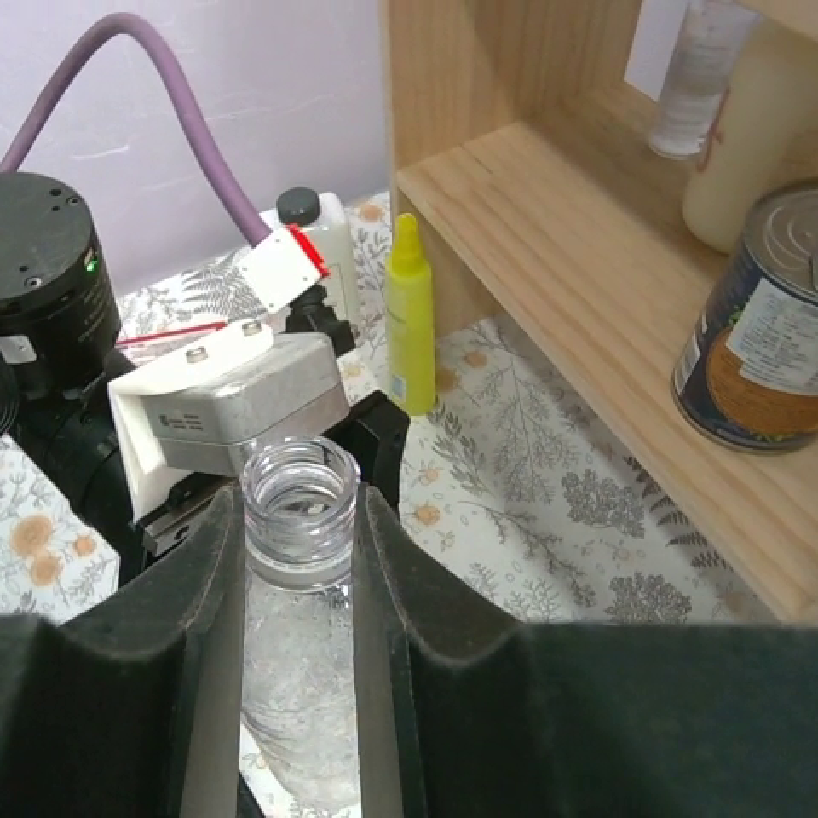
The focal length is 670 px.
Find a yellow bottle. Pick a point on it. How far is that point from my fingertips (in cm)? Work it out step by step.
Where the fingertips would meet: pixel (304, 502), depth ≈ 14.9 cm
Yellow bottle: pixel (409, 324), depth ≈ 52.9 cm
Ahead = object depth - fingertip depth = 52.9 - 14.9 = 38.0 cm
Right of the fingertips ≈ 7.9 cm
Down from the fingertips ≈ -9.1 cm
Straight-line distance = sqrt(ahead^2 + right^2 + down^2) = sqrt(38.0^2 + 7.9^2 + (-9.1)^2) = 39.9 cm
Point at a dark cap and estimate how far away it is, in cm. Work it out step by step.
Location: (297, 205)
Opposite edges: (276, 207), (321, 207)
Apparent size = 321 - 276 = 45 px
Real size ≈ 3.6 cm
Depth = focal length * real size / apparent size = 670 * 3.6 / 45 = 53.6 cm
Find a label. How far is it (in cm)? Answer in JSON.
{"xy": [793, 345], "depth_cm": 26.6}
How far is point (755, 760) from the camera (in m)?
0.030
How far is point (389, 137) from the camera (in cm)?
47.9
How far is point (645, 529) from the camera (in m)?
0.534
